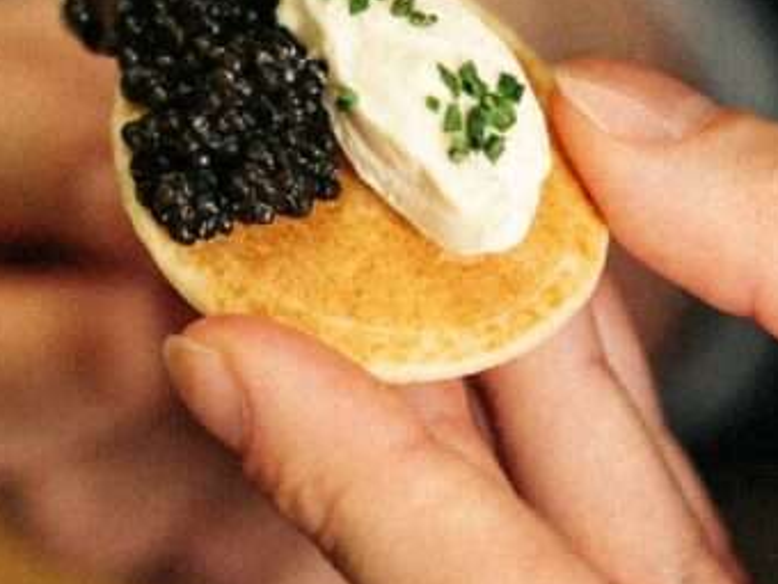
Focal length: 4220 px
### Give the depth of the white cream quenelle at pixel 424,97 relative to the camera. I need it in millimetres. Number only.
422

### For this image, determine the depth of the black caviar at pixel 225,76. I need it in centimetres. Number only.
42.9

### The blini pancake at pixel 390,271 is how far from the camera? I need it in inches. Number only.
17.1

